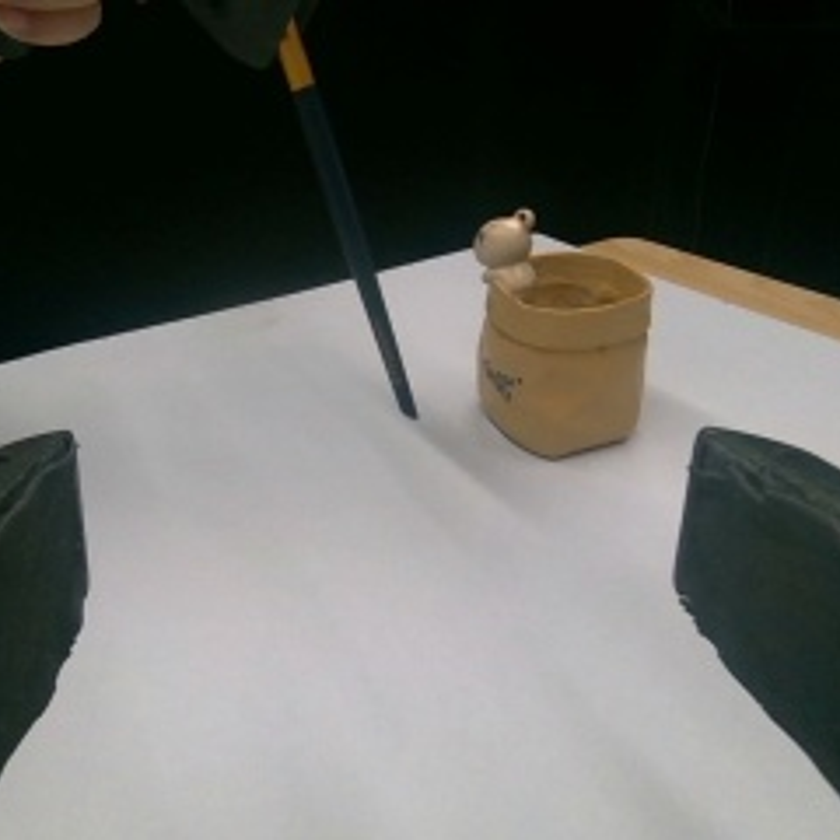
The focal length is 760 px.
the tan sack-shaped pot near x=561, y=351 width (real) (mm): 76
